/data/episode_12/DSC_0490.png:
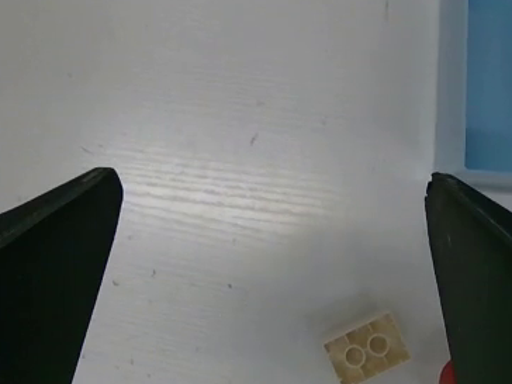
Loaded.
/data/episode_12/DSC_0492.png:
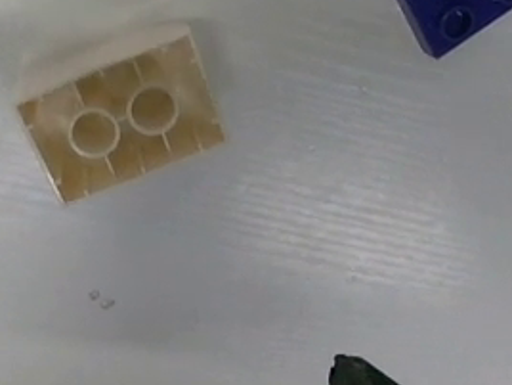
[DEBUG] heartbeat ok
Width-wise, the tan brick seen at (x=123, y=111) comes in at 4.6 cm.
